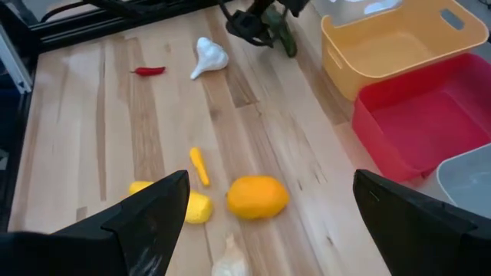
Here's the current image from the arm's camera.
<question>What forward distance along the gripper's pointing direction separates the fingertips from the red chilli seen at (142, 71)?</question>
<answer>about 38.4 cm</answer>
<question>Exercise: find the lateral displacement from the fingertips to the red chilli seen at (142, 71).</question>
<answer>left: 21.1 cm</answer>
